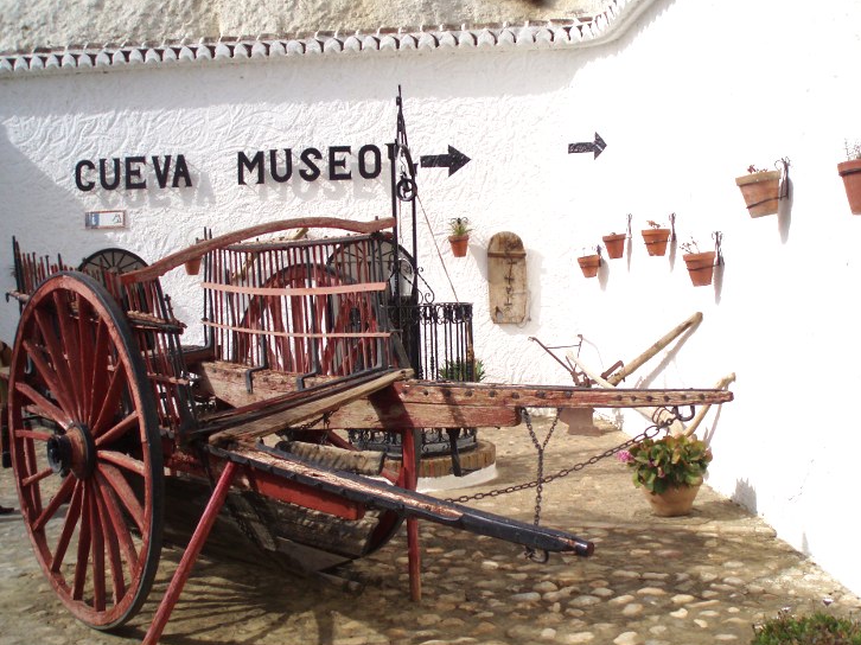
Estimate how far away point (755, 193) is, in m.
5.188
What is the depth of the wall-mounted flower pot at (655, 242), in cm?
746.9
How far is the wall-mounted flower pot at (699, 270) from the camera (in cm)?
642.2
